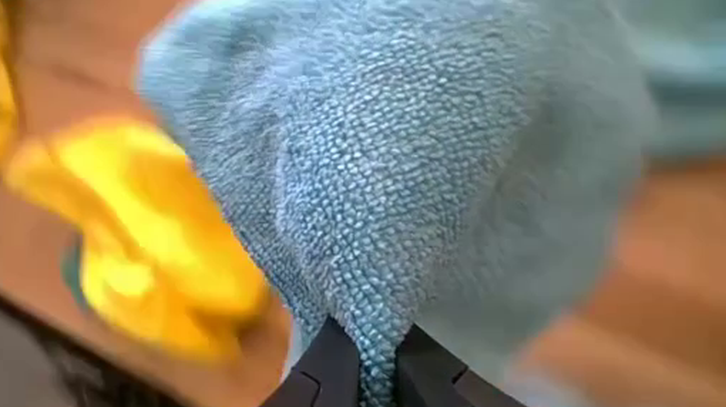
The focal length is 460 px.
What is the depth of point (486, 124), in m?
0.10
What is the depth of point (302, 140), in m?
0.10
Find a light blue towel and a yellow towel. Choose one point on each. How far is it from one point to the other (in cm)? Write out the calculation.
Light blue towel: at (409, 130), depth: about 9.9 cm
Yellow towel: at (174, 286), depth: about 30.9 cm
Gap in the image plane: about 13.1 cm
Depth gap = 30.9 - 9.9 = 21.0 cm
Straight-line distance = sqrt(gap in the image plane^2 + depth gap^2) = sqrt(13.1^2 + 21.0^2) = 24.8 cm
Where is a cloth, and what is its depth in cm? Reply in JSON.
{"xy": [702, 36], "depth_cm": 24.3}
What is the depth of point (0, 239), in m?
0.44
